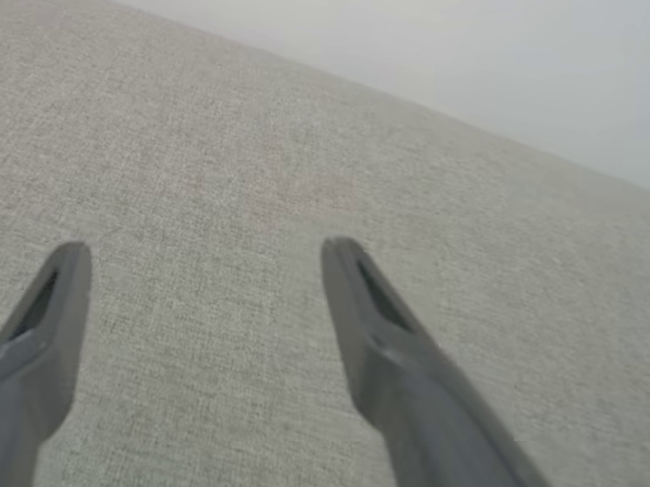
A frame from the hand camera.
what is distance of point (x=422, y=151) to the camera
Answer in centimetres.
roughly 34.1 cm
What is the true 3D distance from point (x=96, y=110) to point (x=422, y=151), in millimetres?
roughly 183 mm
